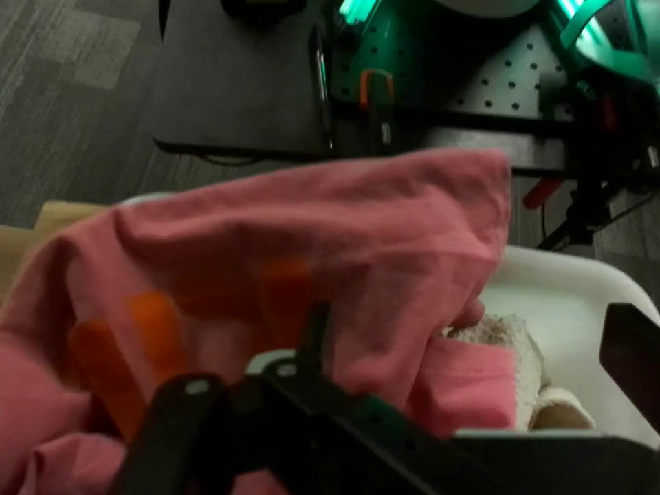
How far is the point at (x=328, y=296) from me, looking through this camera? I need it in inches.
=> Its depth is about 7.9 inches.
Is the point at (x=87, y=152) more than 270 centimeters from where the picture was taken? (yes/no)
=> No.
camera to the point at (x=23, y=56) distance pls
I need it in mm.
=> Its depth is about 1676 millimeters.
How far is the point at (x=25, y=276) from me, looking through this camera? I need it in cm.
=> I'd estimate 19.0 centimeters.
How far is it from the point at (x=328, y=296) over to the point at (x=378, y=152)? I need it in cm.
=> Straight line: 23.8 centimeters.
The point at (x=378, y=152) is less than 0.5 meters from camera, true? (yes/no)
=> Yes.
